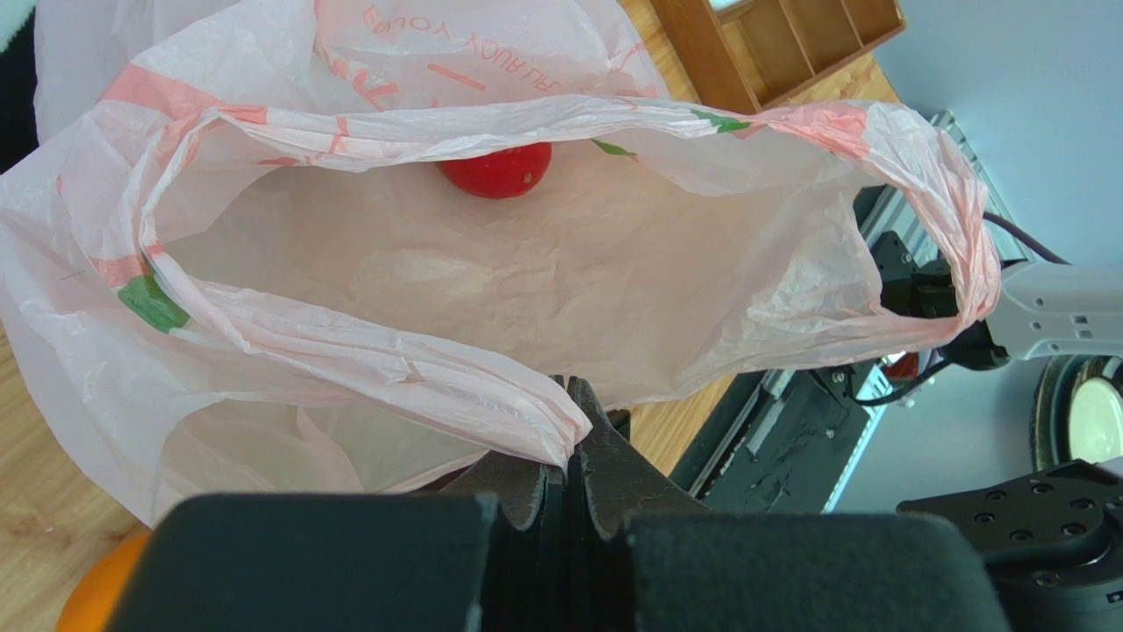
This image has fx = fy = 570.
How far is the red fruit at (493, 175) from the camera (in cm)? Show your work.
True size ≈ 6.1 cm
Opposite edges: (454, 184), (548, 165)
Apparent size = √((548 - 454)² + (184 - 165)²) = 96 px
Depth = focal length × true size / apparent size = 570 × 6.1 / 96 = 36.2 cm
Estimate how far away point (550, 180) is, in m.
0.382
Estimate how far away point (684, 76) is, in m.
0.499
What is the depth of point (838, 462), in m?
0.538
